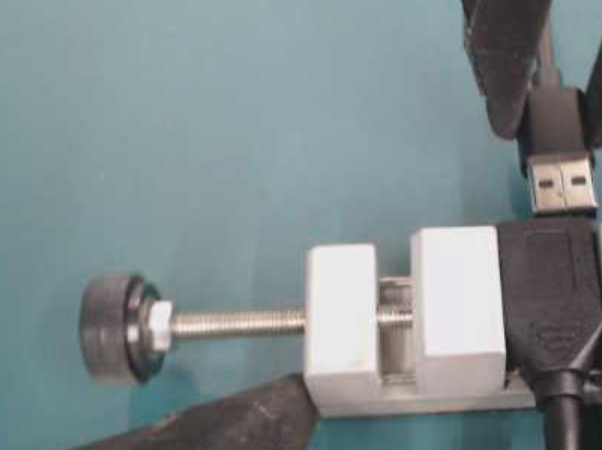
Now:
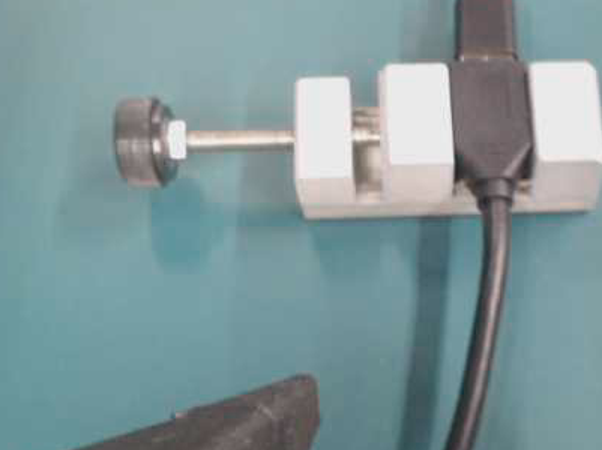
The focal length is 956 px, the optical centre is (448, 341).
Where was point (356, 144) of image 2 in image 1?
[382, 327]
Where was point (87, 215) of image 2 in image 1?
[56, 413]
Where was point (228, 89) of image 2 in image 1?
[232, 255]
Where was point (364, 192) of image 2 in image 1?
[392, 385]
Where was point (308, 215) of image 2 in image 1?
[324, 412]
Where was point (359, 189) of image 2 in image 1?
[386, 382]
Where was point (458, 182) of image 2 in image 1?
[511, 372]
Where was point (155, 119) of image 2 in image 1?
[133, 302]
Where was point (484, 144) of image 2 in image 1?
[543, 328]
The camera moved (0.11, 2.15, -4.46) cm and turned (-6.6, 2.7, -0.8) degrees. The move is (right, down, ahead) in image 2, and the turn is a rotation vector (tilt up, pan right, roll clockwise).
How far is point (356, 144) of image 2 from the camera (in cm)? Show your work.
Match in image 1: (382, 327)
Lens distortion: small
Corrected for the turn = (382, 327) rotated by (6.6, -2.7, 0.8) degrees = (337, 215)
Parallax in y = 215 - 144 = 71 px
Pixels from centre = 215 - 341 = -126 px
Depth = (focal length * move down - pixels from centre * move ahead) / parallax = (956 * 2.15 - (-126) * (-4.46)) / 71 = (2055.4 - 561.96) / 71 = 1493.44 / 71 = 21.0 cm
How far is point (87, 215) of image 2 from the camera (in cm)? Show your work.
Match in image 1: (56, 413)
Lens distortion: small
Corrected for the turn = (56, 413) rotated by (6.6, -2.7, 0.8) degrees = (3, 297)
Parallax in x = 3 - 87 = -84 px
Pixels from centre = 3 - 448 = -445 px
Depth = (focal length * move right - pixels from centre * move ahead) / parallax = (956 * 0.11 - (-445) * (-4.46)) / (-84) = (105.16 - 1984.7) / (-84) = -1879.54 / (-84) = 22.4 cm
